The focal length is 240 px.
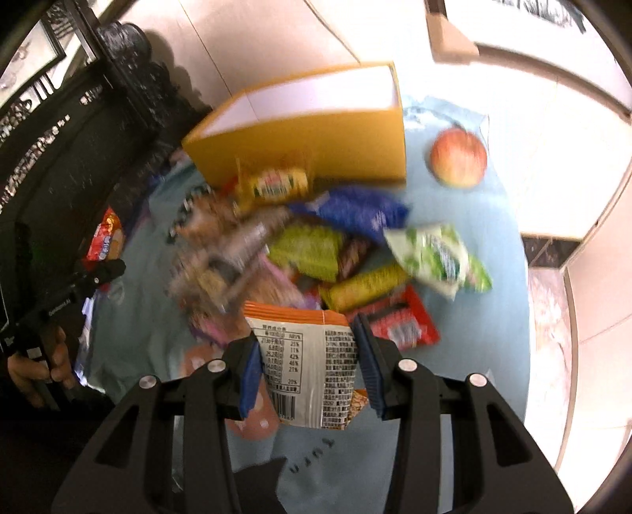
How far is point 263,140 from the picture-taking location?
0.278m

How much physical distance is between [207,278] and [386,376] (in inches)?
7.36

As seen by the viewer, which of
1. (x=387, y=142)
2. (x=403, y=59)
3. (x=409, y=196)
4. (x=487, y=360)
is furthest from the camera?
(x=403, y=59)

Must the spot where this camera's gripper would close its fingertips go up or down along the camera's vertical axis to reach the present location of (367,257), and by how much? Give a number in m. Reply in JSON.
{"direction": "up", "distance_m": 0.037}

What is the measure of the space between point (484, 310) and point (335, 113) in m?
0.253

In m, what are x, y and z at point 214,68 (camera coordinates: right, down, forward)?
(-0.232, -0.446, 0.405)

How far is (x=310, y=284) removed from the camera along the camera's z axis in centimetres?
25.2

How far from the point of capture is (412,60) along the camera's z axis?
0.330 metres

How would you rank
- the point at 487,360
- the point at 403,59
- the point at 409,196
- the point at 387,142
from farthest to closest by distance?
the point at 403,59, the point at 409,196, the point at 387,142, the point at 487,360

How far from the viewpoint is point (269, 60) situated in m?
0.388

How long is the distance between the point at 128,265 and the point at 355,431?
0.485 m

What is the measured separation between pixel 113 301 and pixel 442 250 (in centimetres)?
54.0

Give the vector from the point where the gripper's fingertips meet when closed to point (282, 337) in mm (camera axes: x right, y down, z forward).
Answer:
(-14, -3, -31)

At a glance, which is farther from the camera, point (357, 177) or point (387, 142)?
point (357, 177)

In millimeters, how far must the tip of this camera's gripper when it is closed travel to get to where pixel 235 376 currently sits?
65

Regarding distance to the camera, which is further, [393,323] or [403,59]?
[403,59]

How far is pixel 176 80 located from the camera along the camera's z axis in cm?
42.7

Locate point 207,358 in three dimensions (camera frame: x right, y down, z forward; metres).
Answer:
(-0.128, 0.122, 0.257)

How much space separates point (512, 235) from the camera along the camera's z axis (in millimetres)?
216

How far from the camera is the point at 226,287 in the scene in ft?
0.677

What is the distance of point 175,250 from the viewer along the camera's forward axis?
0.369m

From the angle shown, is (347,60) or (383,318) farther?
(347,60)

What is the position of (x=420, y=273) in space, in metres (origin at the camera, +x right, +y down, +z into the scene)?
(0.095, 0.014, 0.202)

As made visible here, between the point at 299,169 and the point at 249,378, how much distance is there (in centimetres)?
25.5

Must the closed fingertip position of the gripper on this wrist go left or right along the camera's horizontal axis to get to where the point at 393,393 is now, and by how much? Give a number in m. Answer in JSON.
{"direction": "right", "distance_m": 0.024}

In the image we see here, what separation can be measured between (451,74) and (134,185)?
2.413ft

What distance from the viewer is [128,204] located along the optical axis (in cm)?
41.8
